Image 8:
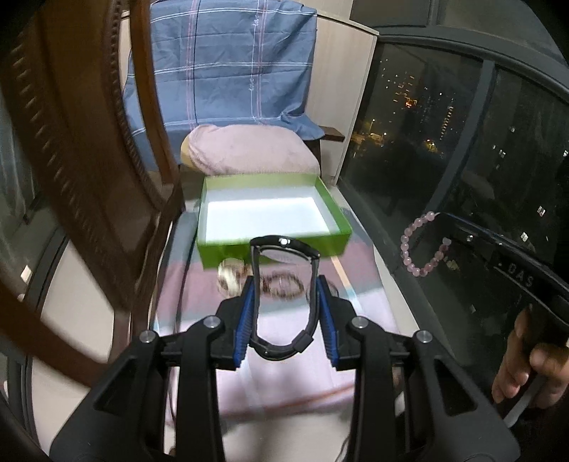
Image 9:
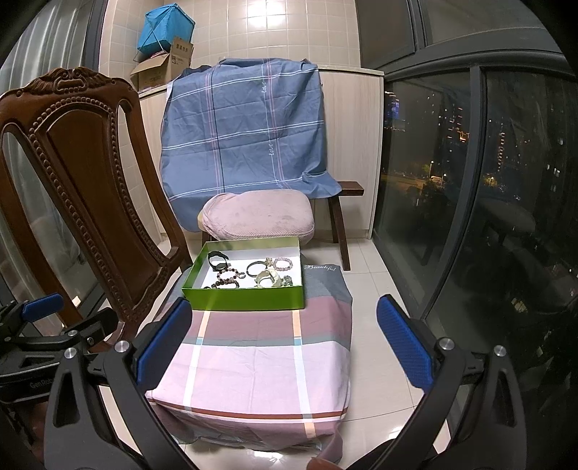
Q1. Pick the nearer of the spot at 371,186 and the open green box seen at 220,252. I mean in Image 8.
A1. the open green box seen at 220,252

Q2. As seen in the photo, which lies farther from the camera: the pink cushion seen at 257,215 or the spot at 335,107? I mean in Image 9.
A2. the spot at 335,107

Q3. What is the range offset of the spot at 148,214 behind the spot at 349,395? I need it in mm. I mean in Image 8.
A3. 53 mm

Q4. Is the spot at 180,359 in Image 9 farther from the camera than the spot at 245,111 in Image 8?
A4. no

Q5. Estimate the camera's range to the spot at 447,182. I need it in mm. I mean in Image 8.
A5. 638 mm

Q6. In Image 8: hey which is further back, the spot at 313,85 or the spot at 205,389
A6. the spot at 313,85

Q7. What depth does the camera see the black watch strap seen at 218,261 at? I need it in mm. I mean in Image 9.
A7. 639 mm

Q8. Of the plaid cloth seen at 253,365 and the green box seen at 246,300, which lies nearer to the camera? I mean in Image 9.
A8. the plaid cloth

